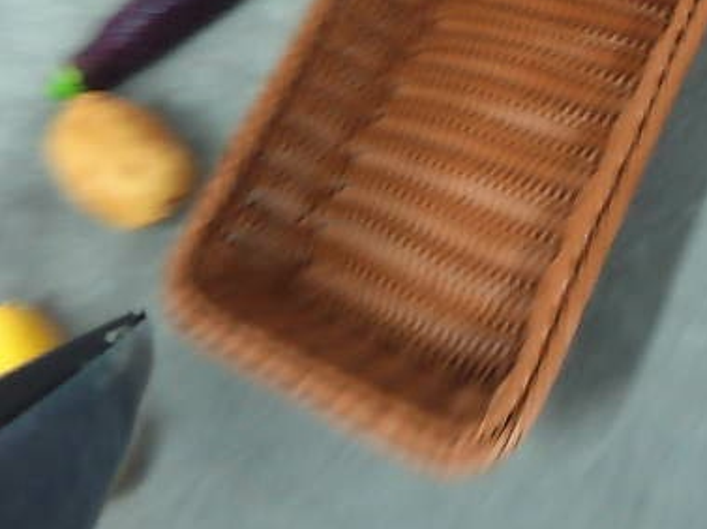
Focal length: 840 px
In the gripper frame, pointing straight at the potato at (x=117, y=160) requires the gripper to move down.
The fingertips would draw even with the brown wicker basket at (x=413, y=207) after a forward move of 27.4 cm.
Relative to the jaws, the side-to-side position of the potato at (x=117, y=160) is 18.2 cm to the left.
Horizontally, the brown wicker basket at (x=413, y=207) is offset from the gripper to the left.
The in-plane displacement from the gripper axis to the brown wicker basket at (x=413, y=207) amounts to 2.4 cm to the left and 9.8 cm down.
